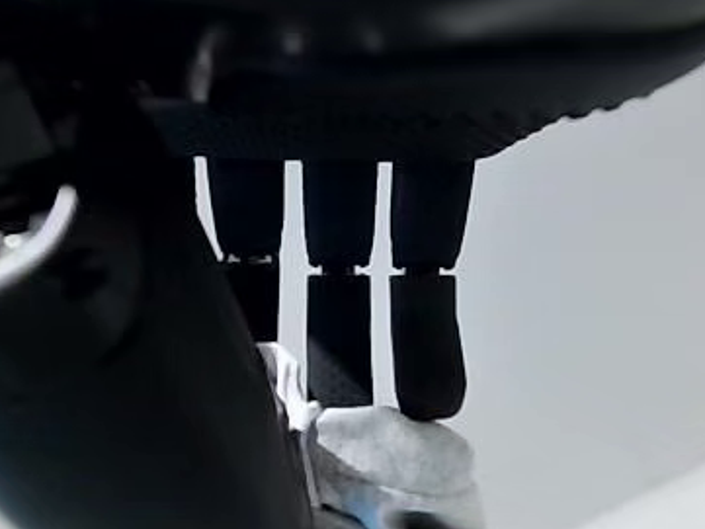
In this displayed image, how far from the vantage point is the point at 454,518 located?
117 millimetres

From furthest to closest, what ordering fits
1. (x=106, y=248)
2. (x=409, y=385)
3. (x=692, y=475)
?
(x=692, y=475)
(x=409, y=385)
(x=106, y=248)

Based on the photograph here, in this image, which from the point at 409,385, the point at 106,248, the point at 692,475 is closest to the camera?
the point at 106,248

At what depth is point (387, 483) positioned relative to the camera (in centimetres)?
11.6

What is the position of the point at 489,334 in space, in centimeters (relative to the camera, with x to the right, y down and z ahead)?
(14.0, 7.4, 61.4)

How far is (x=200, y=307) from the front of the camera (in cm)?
6.6

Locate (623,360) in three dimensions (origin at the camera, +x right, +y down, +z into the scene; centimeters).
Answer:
(25.9, 9.4, 58.2)

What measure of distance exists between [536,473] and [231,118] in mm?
635

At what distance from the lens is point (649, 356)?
1.890 ft

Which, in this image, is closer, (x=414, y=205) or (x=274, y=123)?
(x=274, y=123)

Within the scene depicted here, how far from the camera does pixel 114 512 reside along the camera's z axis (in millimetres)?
69

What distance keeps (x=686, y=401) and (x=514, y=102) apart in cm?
60.3

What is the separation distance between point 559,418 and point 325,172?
55.6 cm

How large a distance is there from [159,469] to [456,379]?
0.246 ft

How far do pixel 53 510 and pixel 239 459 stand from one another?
2.3 centimetres

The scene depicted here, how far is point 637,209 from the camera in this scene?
0.56m

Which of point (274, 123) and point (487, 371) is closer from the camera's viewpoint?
point (274, 123)

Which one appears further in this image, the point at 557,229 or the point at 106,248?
the point at 557,229

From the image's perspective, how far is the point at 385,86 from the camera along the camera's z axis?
0.06 m

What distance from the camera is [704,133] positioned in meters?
0.54

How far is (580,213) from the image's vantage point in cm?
57.7

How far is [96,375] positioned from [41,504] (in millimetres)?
22

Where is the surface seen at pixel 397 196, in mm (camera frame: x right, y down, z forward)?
(9, -14, 128)
